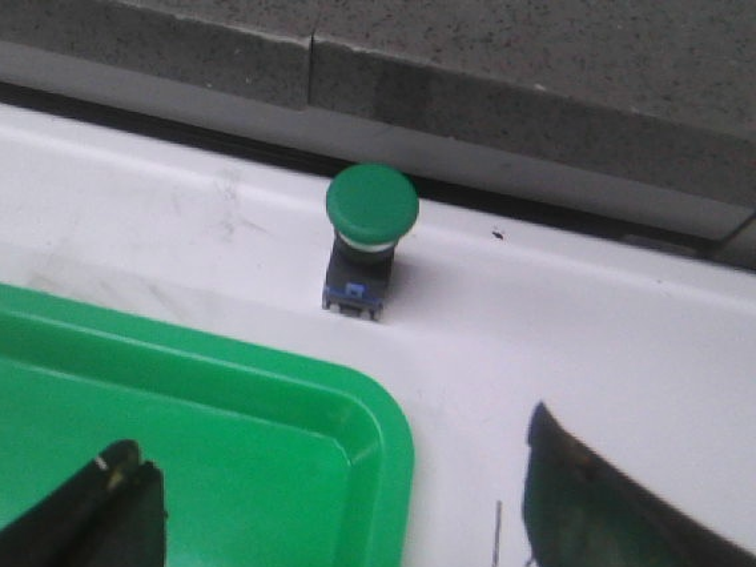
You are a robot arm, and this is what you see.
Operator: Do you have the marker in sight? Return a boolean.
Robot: false
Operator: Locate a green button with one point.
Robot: <370, 240>
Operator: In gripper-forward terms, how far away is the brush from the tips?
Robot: There isn't a brush in this view.
